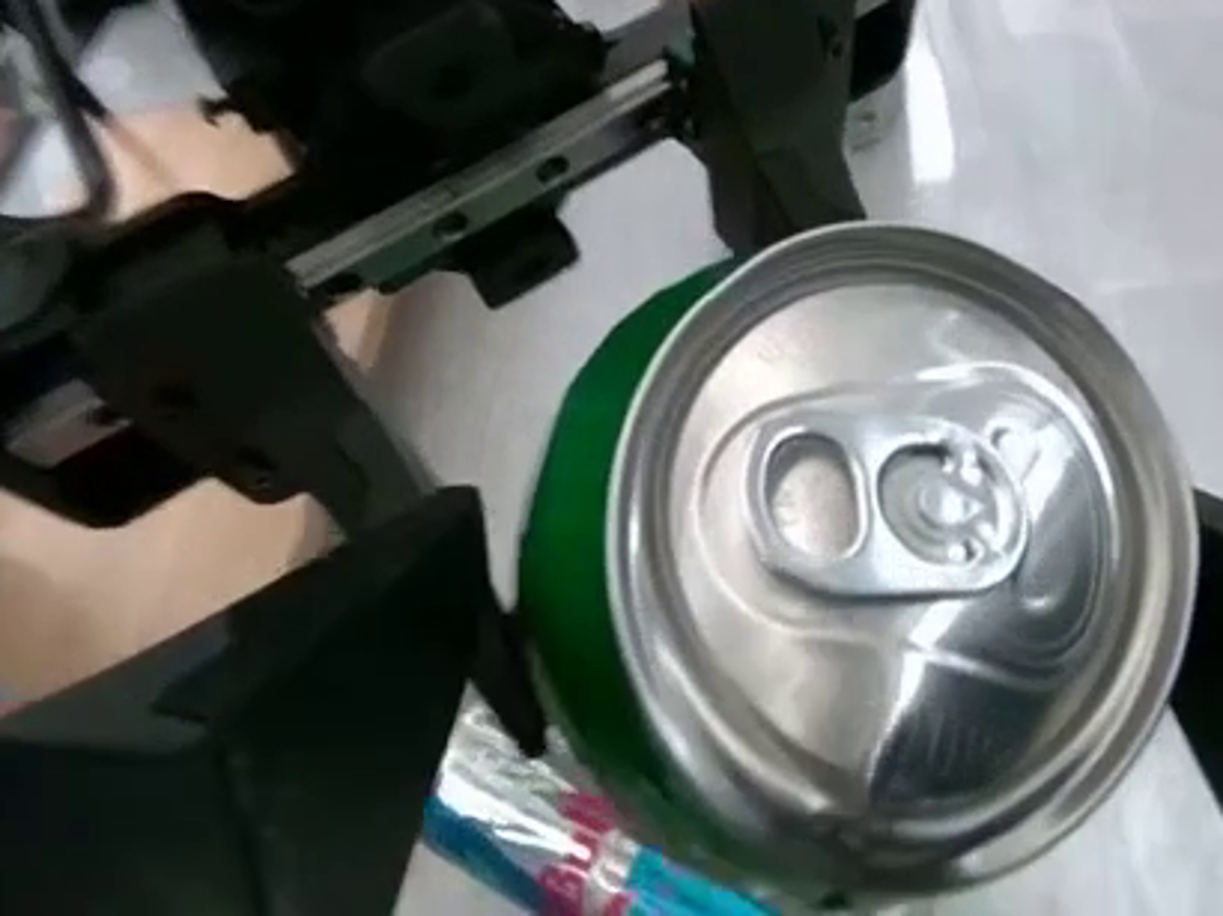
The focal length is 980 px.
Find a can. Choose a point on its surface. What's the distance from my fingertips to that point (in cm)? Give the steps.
Where the fingertips would meet: pixel (799, 545), depth: about 10.9 cm
Can: pixel (860, 556), depth: about 8.6 cm
Forward = object depth - fingertip depth = 8.6 - 10.9 = -2.3 cm
Right of the fingertips: about 0.3 cm
Down from the fingertips: about -0.3 cm
Distance = sqrt(forward^2 + right^2 + down^2) = sqrt((-2.3)^2 + 0.3^2 + (-0.3)^2) = 2.3 cm
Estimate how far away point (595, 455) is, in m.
0.091
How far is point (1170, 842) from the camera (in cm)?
26.7
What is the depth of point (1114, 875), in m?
0.266
